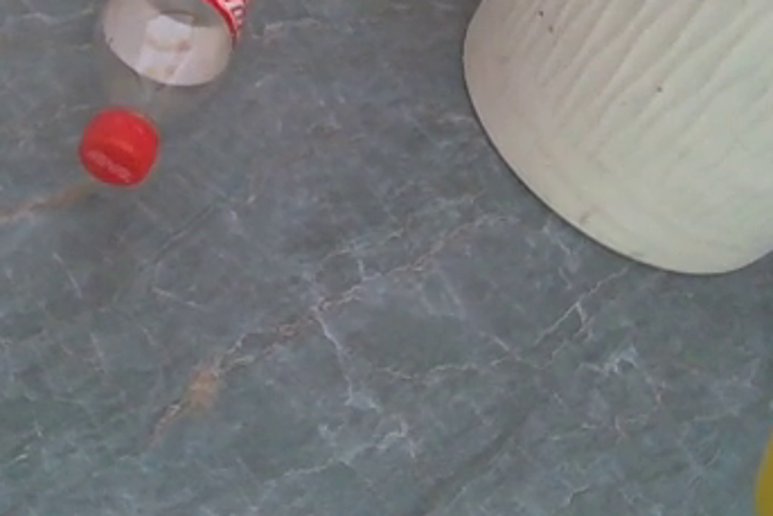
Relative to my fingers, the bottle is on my left.
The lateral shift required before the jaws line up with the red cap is 7.9 cm left.
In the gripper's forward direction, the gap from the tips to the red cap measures 24.4 cm.
